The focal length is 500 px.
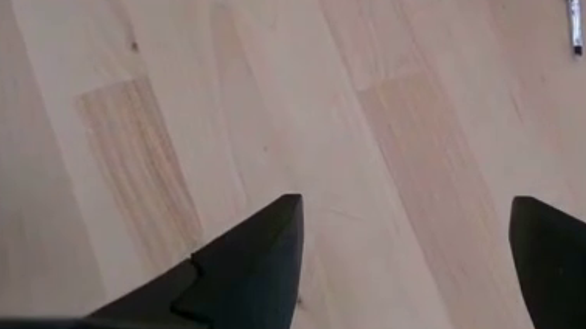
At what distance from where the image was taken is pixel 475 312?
9.68 inches

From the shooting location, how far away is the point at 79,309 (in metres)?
0.236

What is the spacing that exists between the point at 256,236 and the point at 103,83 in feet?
0.628

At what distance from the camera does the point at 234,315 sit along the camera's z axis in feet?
0.228

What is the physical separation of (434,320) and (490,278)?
0.119 ft

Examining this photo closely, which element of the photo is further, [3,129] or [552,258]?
[3,129]

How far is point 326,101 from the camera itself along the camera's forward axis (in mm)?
257

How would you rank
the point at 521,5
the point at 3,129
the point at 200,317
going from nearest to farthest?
the point at 200,317 < the point at 3,129 < the point at 521,5

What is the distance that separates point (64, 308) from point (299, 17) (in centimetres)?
17.3

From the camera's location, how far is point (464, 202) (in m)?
0.254

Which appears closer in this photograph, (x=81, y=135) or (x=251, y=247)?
(x=251, y=247)

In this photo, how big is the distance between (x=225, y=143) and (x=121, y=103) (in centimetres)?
5.2

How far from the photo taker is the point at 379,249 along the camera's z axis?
0.812 ft

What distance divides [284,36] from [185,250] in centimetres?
11.6

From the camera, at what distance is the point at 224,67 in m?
0.256

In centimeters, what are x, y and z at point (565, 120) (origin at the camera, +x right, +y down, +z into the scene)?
(15.4, -2.5, 26.6)

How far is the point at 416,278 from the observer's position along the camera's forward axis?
247 millimetres

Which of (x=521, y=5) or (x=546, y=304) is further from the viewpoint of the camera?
(x=521, y=5)

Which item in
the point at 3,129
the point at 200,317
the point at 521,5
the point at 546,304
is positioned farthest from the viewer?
the point at 521,5

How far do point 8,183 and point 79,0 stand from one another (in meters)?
0.092

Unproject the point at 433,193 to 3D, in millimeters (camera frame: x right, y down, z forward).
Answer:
(73, 15, 254)

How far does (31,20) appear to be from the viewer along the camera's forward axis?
0.254 metres

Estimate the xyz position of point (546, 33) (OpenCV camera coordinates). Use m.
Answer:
(0.148, -0.076, 0.273)
